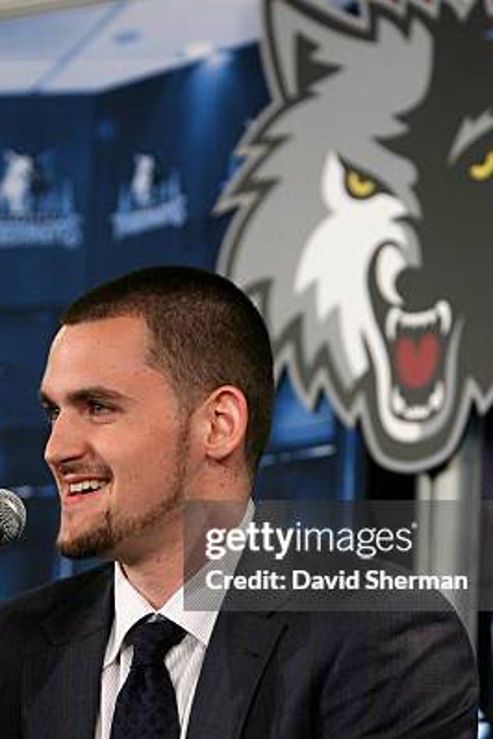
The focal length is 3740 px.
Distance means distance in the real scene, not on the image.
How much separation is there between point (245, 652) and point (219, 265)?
5.23 m

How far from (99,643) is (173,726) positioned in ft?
0.75

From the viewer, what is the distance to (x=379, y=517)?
13.7ft

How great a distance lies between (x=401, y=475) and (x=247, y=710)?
15.8 ft

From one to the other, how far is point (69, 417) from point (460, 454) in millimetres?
4341

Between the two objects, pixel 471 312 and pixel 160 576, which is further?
pixel 471 312

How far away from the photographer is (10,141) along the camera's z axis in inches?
385

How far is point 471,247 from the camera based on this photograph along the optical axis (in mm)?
8469

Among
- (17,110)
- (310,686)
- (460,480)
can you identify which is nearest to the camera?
(310,686)

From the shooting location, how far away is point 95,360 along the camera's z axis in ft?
13.6

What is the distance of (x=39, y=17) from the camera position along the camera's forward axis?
9916 mm

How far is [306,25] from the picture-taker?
29.6 feet

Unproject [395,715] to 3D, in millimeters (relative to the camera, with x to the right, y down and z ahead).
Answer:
(152, 352, 3803)

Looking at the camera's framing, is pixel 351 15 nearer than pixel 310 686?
No

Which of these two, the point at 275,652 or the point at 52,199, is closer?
the point at 275,652

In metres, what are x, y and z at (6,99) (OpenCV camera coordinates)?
(-0.63, -0.71, 9.88)

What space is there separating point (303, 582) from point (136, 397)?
36 cm

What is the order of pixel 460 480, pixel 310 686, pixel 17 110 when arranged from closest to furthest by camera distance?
pixel 310 686 < pixel 460 480 < pixel 17 110

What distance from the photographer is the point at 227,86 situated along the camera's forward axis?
367 inches

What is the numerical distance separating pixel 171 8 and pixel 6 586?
60.6 inches

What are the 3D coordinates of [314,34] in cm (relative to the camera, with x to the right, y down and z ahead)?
(16, -81, 899)

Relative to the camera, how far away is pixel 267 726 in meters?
3.78

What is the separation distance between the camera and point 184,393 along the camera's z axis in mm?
4251
